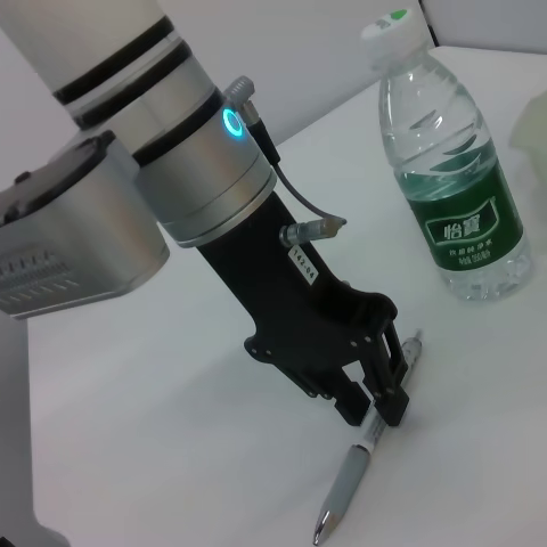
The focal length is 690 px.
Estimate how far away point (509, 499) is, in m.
0.316
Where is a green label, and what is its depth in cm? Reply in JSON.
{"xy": [472, 227], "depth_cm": 40.1}
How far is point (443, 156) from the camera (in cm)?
38.3
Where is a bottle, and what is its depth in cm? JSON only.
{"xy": [437, 139], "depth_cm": 38.0}
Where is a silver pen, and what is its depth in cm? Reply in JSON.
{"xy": [356, 464], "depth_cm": 36.4}
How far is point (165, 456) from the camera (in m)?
0.455
